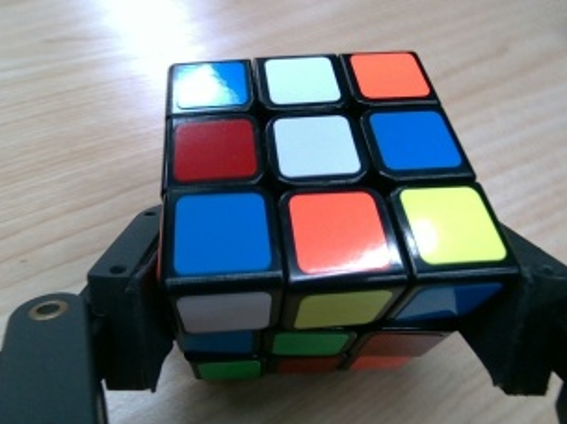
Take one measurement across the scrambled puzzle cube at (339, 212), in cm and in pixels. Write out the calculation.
Actual size ≈ 5.3 cm
Edge pixels: (163, 224), (487, 202)
Size in the image = √((487 − 163)² + (224 − 202)²) = 325 px
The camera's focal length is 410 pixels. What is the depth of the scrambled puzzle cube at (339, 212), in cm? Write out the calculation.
Depth = focal length × actual size / size in the image = 410 × 5.3 / 325 = 6.7 cm
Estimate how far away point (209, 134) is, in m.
0.072
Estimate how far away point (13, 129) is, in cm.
15.4
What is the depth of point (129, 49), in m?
0.181
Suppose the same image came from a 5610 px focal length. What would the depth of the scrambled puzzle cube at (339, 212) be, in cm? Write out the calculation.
Depth = focal length × actual size / size in the image = 5610 × 5.3 / 325 = 91.5 cm
